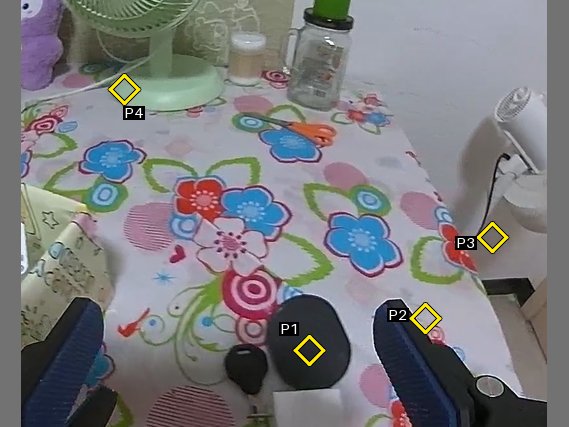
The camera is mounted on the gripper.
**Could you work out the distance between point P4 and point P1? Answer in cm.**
44.4 centimeters

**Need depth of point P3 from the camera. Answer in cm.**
107.9 centimeters

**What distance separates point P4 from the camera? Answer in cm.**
51.6 centimeters

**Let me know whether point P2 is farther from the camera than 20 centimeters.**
yes

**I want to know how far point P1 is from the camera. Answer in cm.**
26.6 centimeters

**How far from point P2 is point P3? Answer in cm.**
90.7 centimeters

